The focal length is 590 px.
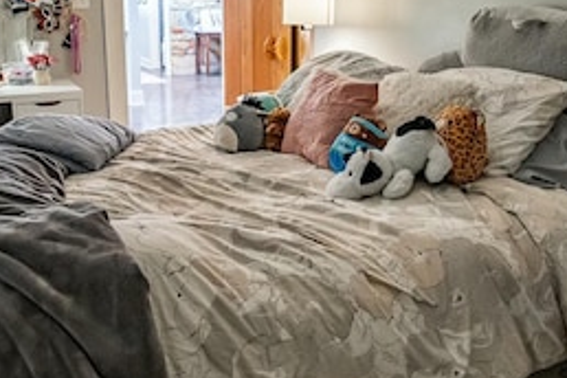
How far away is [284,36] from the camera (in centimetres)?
365

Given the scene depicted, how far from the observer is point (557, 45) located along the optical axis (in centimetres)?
194

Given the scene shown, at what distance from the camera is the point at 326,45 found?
342cm

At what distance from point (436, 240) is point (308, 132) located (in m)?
0.85

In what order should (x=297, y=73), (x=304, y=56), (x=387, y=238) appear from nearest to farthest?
1. (x=387, y=238)
2. (x=297, y=73)
3. (x=304, y=56)

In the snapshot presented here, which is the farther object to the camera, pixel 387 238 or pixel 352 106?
pixel 352 106

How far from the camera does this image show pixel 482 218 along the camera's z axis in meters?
1.57

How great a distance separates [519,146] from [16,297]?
1449mm

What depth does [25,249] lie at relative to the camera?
1.16m

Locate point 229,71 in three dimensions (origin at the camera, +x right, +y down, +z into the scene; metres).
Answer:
(-0.39, -0.87, 4.17)

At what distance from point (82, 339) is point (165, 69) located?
7.92 metres

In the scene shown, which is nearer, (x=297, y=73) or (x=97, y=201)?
(x=97, y=201)

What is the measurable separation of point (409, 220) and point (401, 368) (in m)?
0.36

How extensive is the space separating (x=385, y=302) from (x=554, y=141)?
90cm

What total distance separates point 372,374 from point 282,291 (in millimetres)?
259

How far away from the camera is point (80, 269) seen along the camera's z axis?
1145 mm

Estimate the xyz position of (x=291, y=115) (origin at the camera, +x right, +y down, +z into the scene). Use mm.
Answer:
(30, -303, 2309)

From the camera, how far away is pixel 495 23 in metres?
2.16

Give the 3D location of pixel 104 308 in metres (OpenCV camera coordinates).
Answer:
(-0.33, 0.21, 1.13)

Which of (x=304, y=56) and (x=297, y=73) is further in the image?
(x=304, y=56)

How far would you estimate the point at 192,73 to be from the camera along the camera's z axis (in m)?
8.50

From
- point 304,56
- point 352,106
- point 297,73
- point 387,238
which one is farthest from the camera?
point 304,56

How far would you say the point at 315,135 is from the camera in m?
2.14
